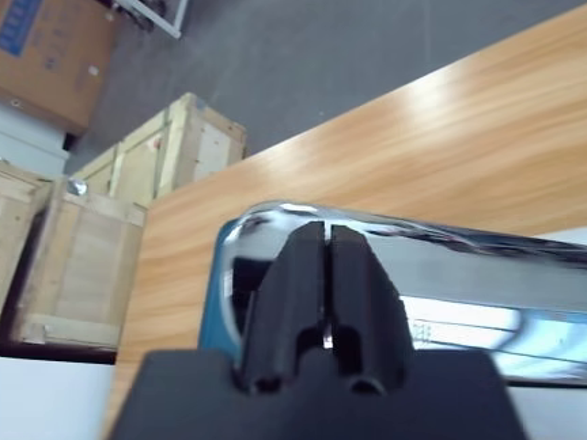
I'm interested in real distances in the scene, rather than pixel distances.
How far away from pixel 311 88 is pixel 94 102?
10.571 ft

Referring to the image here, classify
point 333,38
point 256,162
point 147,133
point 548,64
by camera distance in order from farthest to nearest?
point 333,38 → point 147,133 → point 256,162 → point 548,64

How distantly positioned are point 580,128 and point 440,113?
6.33 inches

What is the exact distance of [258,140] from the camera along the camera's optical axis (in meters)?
2.152

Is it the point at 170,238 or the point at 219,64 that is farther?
the point at 219,64

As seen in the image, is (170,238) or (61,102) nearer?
(170,238)

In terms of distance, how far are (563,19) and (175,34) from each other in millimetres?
3414

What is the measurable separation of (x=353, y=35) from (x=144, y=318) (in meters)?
1.605

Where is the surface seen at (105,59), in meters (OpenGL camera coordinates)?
(-1.960, 1.673, -4.493)

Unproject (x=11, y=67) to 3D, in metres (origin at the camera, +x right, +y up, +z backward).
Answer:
(-2.536, 1.370, -3.881)

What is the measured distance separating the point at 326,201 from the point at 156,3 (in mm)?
4036

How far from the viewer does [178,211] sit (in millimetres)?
877

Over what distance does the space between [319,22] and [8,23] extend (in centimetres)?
334.1

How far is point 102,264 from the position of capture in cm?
96.1

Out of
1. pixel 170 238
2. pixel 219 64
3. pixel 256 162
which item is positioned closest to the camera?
pixel 256 162

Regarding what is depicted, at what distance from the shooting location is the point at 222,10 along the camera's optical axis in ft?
9.895

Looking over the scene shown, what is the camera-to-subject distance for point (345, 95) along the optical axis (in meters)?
1.803

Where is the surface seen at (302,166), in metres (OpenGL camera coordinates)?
(0.015, 0.085, -0.651)

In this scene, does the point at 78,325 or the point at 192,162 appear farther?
the point at 192,162

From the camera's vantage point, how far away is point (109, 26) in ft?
14.987

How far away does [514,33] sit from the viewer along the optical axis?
1.341 m

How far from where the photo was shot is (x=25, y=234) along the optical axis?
953 mm

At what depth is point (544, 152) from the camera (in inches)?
15.83
